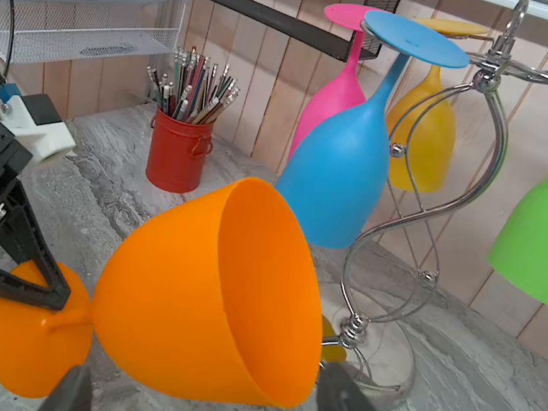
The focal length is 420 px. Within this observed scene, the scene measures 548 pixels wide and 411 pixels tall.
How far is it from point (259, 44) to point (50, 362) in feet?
2.14

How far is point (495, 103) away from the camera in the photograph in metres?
0.38

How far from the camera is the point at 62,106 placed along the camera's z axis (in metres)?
0.76

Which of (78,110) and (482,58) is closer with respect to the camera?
(482,58)

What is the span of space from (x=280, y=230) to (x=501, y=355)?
511 millimetres

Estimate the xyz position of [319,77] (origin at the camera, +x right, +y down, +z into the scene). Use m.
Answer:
(0.073, -0.212, 0.729)

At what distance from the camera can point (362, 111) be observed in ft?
1.09

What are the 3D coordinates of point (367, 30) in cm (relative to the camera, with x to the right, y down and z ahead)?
(6.3, -11.5, 29.3)

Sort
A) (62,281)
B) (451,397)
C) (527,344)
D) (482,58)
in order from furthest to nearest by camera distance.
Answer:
(527,344), (451,397), (482,58), (62,281)

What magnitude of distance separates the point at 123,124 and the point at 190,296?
2.234 feet

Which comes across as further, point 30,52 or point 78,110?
point 78,110

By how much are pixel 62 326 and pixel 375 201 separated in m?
0.25

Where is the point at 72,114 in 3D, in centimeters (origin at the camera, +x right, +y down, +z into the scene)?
(-41.9, -17.6, 79.4)

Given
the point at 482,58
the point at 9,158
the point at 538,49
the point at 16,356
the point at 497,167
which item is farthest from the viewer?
the point at 538,49

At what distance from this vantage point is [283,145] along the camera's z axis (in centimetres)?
80.1

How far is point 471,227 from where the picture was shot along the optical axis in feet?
2.21

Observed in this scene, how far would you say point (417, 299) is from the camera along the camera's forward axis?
2.100ft

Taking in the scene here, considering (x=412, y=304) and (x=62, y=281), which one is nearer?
(x=62, y=281)

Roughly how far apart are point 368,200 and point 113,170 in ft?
1.43

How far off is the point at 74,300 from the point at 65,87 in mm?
619

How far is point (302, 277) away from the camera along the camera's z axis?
215 millimetres

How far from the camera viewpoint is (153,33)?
0.69 meters

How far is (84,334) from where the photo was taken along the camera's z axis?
0.27m
